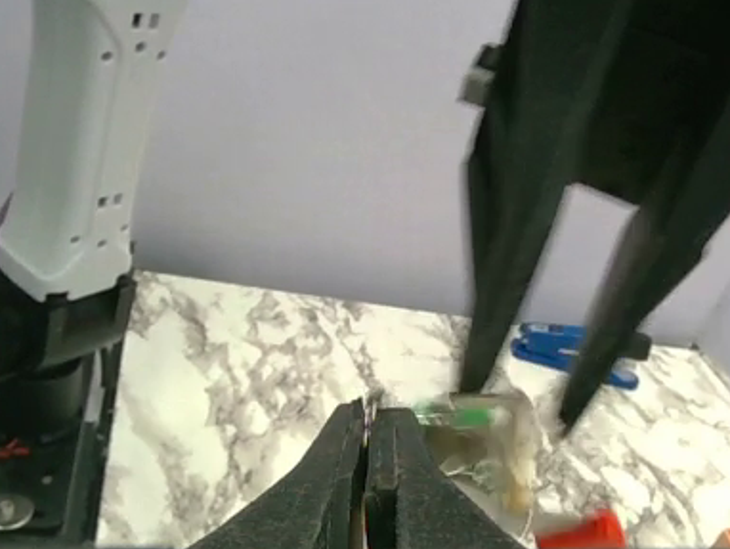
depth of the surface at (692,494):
69 centimetres
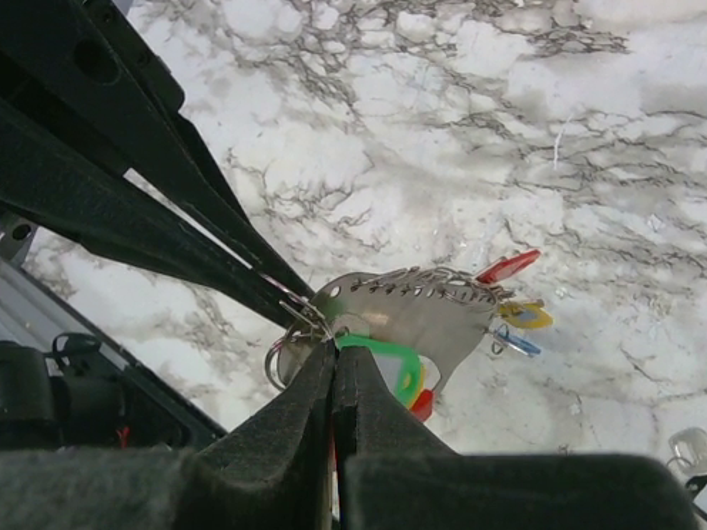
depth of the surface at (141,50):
17 centimetres
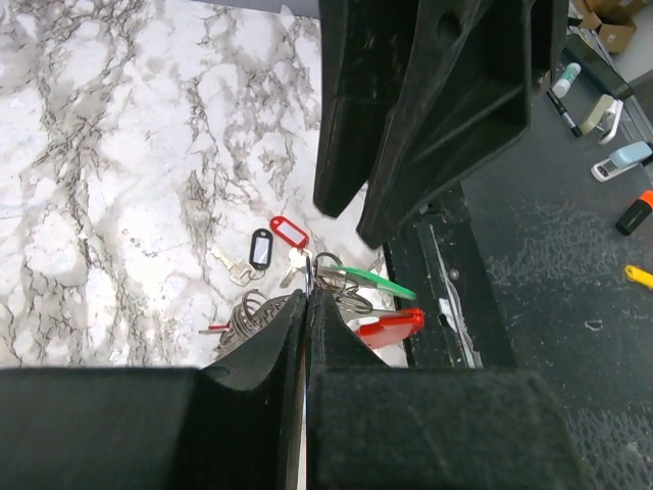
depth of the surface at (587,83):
73 centimetres
